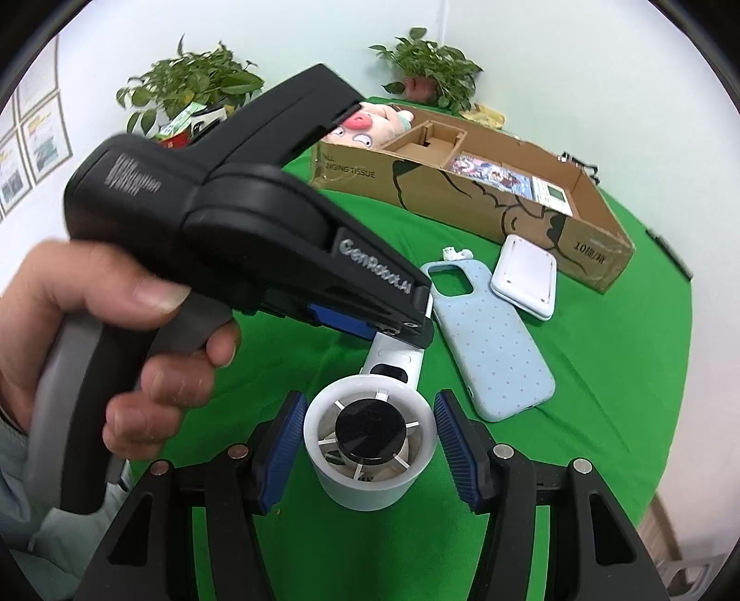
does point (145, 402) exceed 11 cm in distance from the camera Nope
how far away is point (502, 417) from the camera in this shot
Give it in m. Approx. 0.180 m
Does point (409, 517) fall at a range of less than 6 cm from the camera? Nope
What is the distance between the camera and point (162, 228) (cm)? Approx. 5.2 cm
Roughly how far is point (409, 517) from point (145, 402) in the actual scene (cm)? Approx. 15.4 cm
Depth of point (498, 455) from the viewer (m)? Approx. 0.074 m
